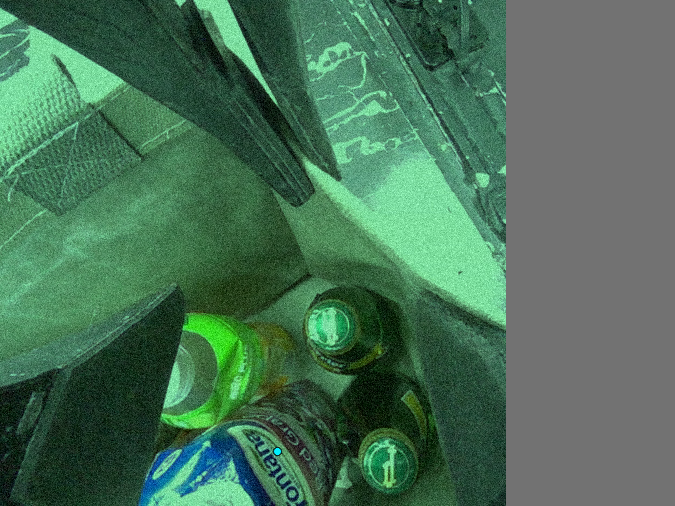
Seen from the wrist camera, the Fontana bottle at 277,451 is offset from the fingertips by 0.4 inches left.
